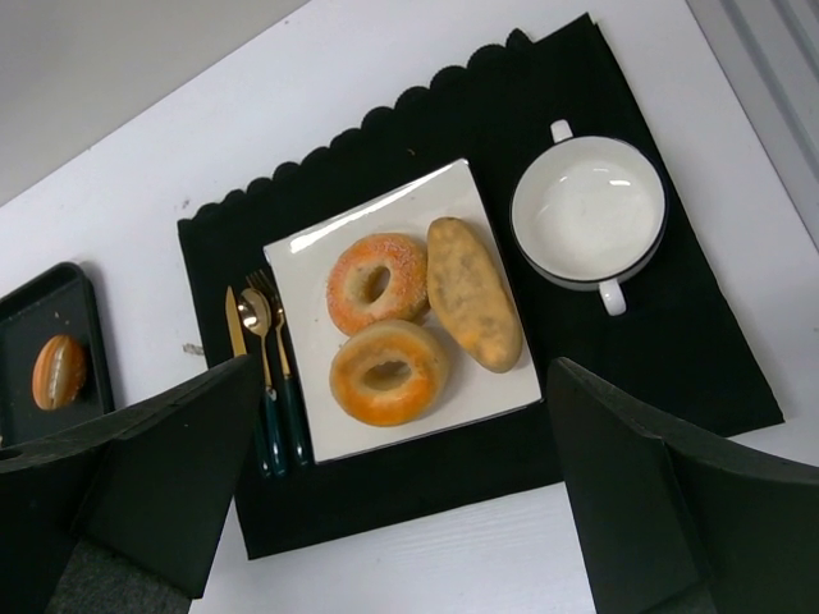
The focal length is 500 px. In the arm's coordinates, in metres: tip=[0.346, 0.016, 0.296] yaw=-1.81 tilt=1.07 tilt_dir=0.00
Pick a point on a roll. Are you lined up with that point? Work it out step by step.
Roll: at (474, 292)
Spot straight below the gripper: (549, 376)
Gap right in the image ≈ -0.046 m
Gap up in the image ≈ 0.062 m
Image right, in the arm's axes = (cos(yaw), sin(yaw)) = (cos(-1.81), sin(-1.81)) = (-0.237, -0.972)
Image up, in the arm's axes = (-sin(yaw), cos(yaw)) = (0.972, -0.237)
Move = gap right × image right + gap up × image up = -0.046 × (-0.237, -0.972) + 0.062 × (0.972, -0.237) = (0.071, 0.030) m
Goal = tip + move = (0.346, 0.016) + (0.071, 0.030) = (0.417, 0.046) m
Distance to move = √(0.071² + 0.030²) = 0.077 m
Lined up (within 0.02 m)? 0.077 ≥ 0.02, so no
